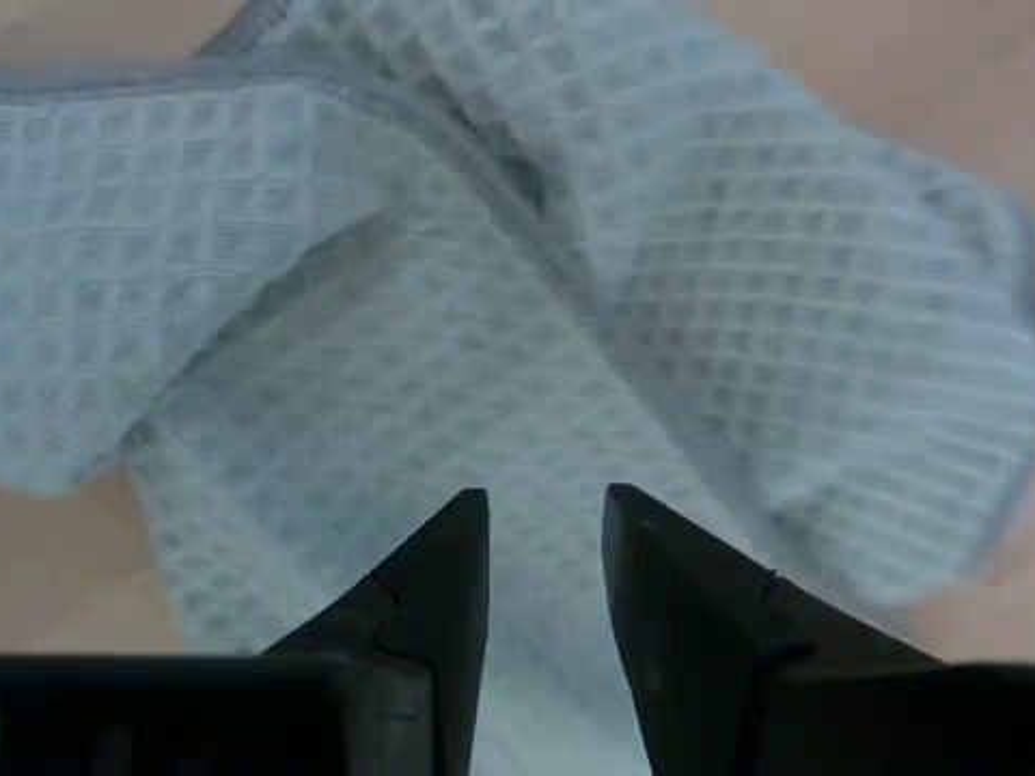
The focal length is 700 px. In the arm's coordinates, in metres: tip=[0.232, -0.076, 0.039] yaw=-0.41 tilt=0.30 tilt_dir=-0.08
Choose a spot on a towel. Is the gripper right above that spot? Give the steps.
Towel: at (417, 324)
Spot straight below the gripper: (471, 452)
Error right in the picture: about -0.010 m
Error up in the picture: about 0.026 m
Picture right, in the arm's axes = (cos(yaw), sin(yaw)) = (cos(-0.41), sin(-0.41)) = (0.917, -0.399)
Picture up, in the arm's axes = (-sin(yaw), cos(yaw)) = (0.399, 0.917)
Move = error right * picture right + error up * picture up = -0.010 * (0.917, -0.399) + 0.026 * (0.399, 0.917) = (0.001, 0.028) m
Goal = tip + move = (0.232, -0.076) + (0.001, 0.028) = (0.233, -0.048) m
Length of the move = sqrt(0.001^2 + 0.028^2) = 0.028 m
Lined up (within 0.02 m)? 0.028 >= 0.02, so no
